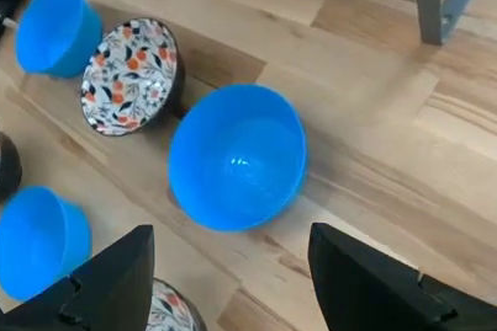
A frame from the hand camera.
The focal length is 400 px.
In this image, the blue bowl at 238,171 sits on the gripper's right.
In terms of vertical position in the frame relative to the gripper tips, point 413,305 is further down.
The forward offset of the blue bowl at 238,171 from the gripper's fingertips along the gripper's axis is 241 mm.
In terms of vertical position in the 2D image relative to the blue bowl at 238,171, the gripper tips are further down.
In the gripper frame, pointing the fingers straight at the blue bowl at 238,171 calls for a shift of 25 mm to the right and 69 mm down.
